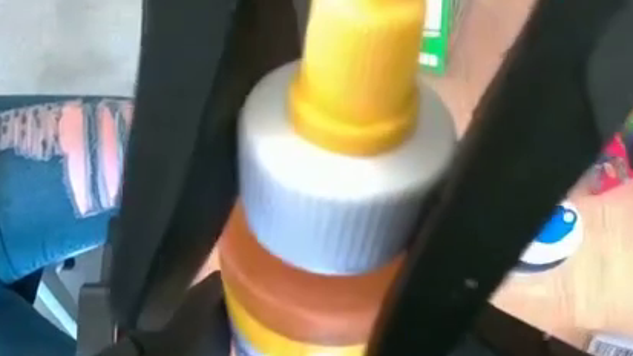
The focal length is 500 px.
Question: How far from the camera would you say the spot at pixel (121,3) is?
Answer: About 134.9 centimetres

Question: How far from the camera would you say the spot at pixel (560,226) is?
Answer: About 19.5 centimetres

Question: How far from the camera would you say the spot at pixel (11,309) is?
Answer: About 62.9 centimetres

